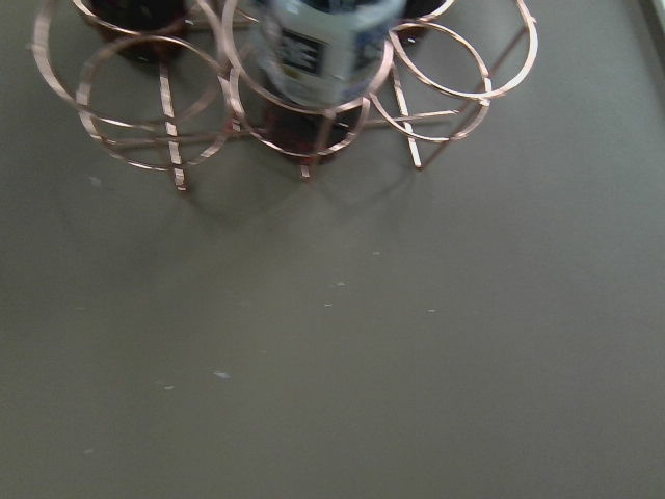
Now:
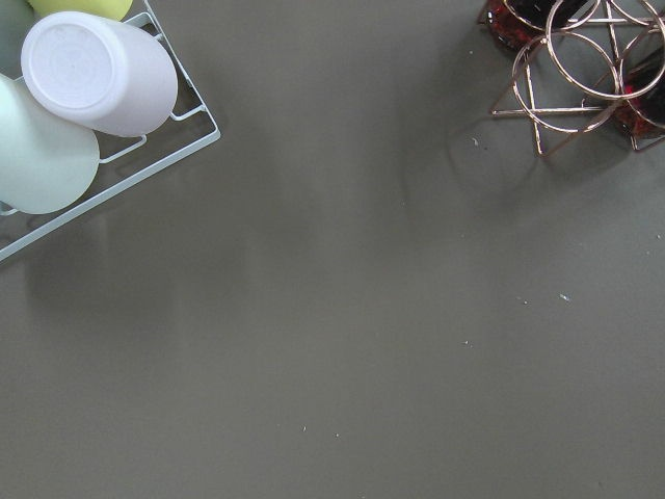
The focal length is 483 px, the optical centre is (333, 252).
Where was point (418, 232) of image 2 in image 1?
[14, 312]
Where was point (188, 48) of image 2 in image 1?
out of view
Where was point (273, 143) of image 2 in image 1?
out of view
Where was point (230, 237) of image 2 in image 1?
out of view
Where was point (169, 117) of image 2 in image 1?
out of view
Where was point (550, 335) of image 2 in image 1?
[201, 426]
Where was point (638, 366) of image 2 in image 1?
[318, 448]
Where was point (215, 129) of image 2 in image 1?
out of view
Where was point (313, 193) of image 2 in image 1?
out of view
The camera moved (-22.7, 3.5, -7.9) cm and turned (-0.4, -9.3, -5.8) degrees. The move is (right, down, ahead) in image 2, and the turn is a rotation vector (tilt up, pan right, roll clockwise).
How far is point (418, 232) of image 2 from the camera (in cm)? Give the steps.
In image 1: (14, 312)
Lens distortion: small
With the camera's turn undone = (14, 312) rotated by (0.4, 9.3, 5.8) degrees = (113, 278)
Disparity in x = 113 - 418 = -305 px
Pixels from centre = 113 - 333 = -220 px
Depth = (focal length * move right - pixels from centre * move ahead) / disparity = (483 * (-22.7) - (-220) * (-7.9)) / (-305) = (-10964.1 - 1738) / (-305) = -12702.1 / (-305) = 41.6 cm
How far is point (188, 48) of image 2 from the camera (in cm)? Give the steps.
In image 1: out of view, so can't triangulate
Estimated depth ~ 43.3 cm
